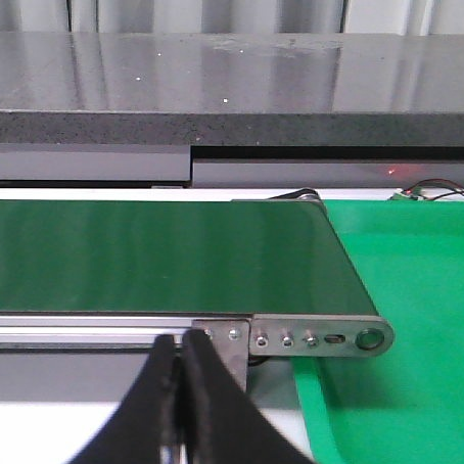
With respect to the gripper tips, the lateral displacement of the green tray at 435,338 is 18.7 centimeters right.
Along where the gripper points, the separation between its tips and the green tray at 435,338 is 21.8 centimeters.
